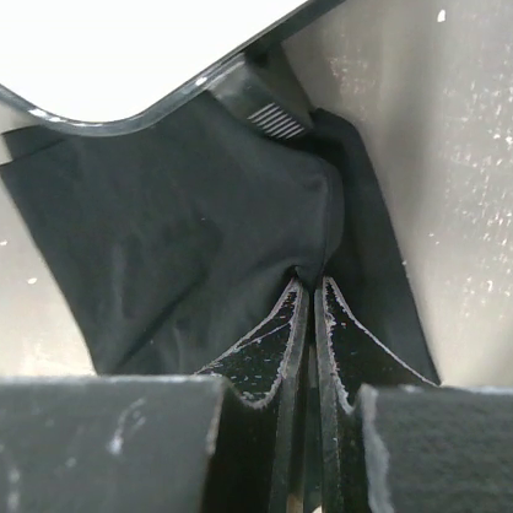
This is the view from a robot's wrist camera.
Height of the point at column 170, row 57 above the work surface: 0.038 m
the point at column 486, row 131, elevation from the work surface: 0.000 m
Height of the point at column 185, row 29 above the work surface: 0.039 m
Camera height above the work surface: 0.158 m
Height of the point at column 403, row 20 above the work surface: 0.000 m
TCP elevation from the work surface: 0.034 m
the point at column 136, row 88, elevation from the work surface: 0.037 m
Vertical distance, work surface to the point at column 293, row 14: 0.031 m
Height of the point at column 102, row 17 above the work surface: 0.049 m
